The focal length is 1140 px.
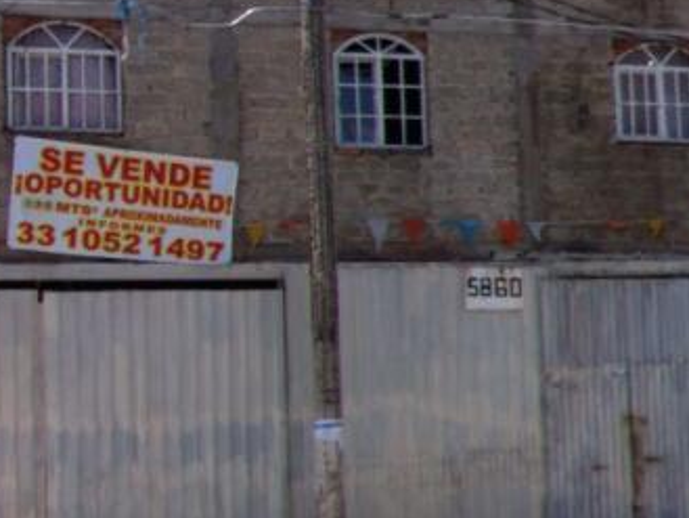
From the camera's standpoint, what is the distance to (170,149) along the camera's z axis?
11690 mm

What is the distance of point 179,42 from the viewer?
1191cm

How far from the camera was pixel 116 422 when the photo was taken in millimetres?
10158

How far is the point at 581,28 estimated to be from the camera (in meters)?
13.3

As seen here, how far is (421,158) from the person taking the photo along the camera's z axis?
12526mm

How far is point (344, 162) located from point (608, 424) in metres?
3.86

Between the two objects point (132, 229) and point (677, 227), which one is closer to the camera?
point (132, 229)

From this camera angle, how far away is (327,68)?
37.3 feet

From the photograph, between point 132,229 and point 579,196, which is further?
point 579,196

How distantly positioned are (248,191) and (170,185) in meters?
0.91

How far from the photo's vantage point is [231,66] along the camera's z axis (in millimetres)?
12024

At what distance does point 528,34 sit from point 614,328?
3.60 metres

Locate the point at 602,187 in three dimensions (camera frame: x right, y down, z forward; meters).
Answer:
(2.89, -0.79, 13.12)

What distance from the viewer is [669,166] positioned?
13402 millimetres

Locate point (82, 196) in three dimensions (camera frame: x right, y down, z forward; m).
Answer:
(-2.56, -0.62, 11.02)

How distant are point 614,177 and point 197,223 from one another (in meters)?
4.90

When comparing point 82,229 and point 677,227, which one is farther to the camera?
point 677,227

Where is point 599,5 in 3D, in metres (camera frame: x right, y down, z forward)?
(2.93, -2.91, 13.53)

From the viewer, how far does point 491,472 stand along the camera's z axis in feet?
36.1

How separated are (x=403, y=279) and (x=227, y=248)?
5.94 ft

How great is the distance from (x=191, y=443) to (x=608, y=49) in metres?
6.80
